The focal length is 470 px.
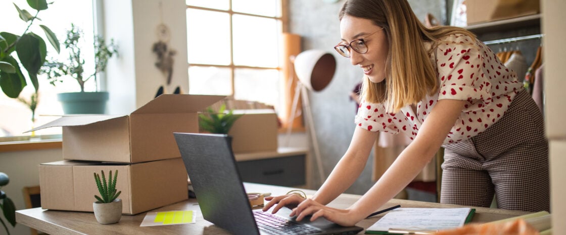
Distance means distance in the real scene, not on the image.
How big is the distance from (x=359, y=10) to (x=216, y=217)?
2.13ft

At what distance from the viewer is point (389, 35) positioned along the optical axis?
1274 mm

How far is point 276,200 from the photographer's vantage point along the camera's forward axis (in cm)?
119

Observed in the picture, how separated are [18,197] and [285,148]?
5.72 ft

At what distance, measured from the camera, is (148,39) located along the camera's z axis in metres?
3.03

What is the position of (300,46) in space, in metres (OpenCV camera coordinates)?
(0.18, -0.71, 4.71)

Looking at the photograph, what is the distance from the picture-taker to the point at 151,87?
10.0ft

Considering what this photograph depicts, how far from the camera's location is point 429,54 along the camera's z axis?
49.1 inches

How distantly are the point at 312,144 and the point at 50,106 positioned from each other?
2480 mm

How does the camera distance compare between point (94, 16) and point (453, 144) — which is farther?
point (94, 16)

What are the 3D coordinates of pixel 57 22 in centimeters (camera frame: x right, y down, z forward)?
(-138, -58, 287)

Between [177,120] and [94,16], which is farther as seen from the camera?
[94,16]

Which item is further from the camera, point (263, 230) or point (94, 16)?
point (94, 16)

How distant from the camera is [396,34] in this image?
1.24 metres

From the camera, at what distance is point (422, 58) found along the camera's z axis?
4.02 ft

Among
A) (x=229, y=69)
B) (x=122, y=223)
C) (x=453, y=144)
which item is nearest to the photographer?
(x=122, y=223)

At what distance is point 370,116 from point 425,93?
0.80 feet

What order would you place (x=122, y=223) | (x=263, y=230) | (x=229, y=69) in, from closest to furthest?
(x=263, y=230)
(x=122, y=223)
(x=229, y=69)

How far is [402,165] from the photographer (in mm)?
1111

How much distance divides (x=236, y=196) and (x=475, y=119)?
0.76m

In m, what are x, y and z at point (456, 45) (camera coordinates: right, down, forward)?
(0.44, -0.18, 1.20)

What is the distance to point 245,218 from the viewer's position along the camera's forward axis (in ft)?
3.10

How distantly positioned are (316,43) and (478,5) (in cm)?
191
